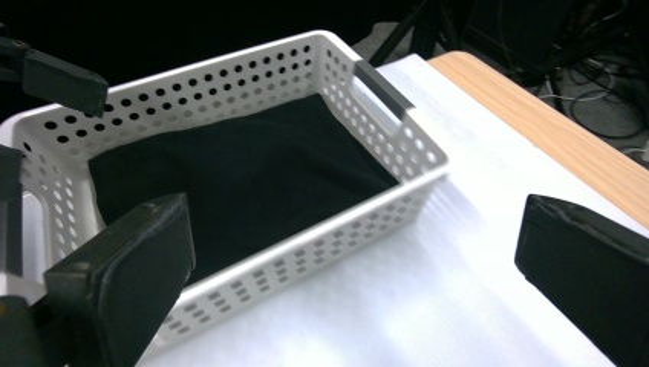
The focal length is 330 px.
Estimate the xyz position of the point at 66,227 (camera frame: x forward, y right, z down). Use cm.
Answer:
(27.2, -21.2, 3.6)

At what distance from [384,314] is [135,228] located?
0.741 feet

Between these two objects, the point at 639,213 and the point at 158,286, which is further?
the point at 639,213

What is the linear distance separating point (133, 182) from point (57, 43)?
0.804 m

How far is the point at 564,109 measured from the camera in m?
1.331

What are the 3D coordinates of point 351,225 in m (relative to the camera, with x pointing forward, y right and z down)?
(0.229, 0.019, 0.029)

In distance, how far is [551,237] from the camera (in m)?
0.079

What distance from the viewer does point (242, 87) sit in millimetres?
341

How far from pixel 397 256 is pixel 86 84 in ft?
0.812

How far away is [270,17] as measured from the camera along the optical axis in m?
1.118

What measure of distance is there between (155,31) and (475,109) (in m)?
0.916

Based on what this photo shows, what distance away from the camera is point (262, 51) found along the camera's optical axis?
0.324 meters

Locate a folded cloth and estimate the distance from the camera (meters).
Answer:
(236, 173), 0.303 meters

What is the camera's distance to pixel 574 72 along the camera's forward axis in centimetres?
147.3

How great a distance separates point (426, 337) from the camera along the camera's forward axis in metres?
0.242

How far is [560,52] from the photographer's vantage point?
1380mm

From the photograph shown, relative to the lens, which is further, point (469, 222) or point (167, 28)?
point (167, 28)

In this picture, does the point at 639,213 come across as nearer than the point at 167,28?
Yes
